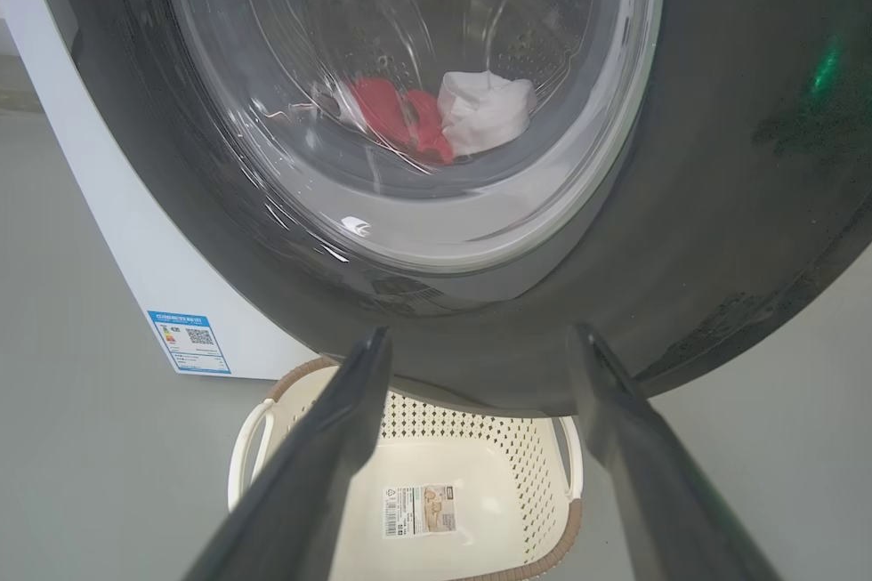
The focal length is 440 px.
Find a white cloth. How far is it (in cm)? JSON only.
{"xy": [485, 103], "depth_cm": 41.1}
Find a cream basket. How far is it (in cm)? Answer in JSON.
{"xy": [485, 455], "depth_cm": 51.8}
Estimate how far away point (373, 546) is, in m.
0.436
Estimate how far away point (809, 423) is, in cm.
60.8
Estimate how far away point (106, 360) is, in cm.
57.4
